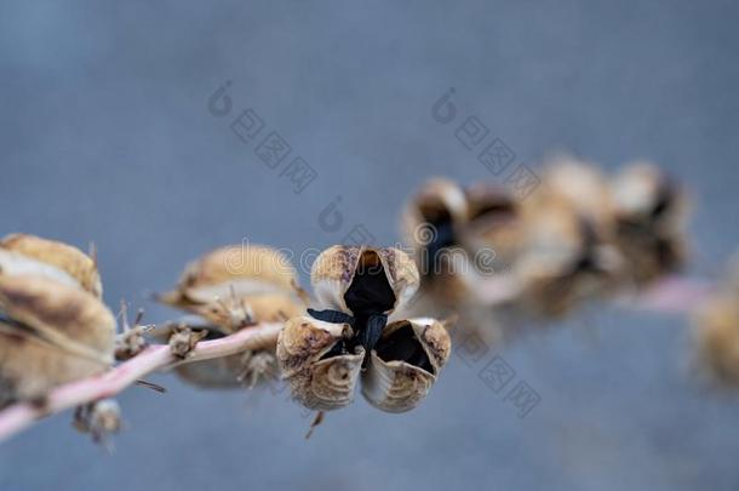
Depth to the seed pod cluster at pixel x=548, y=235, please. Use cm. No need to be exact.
around 27 cm

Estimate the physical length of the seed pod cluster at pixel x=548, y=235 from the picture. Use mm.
around 50 mm

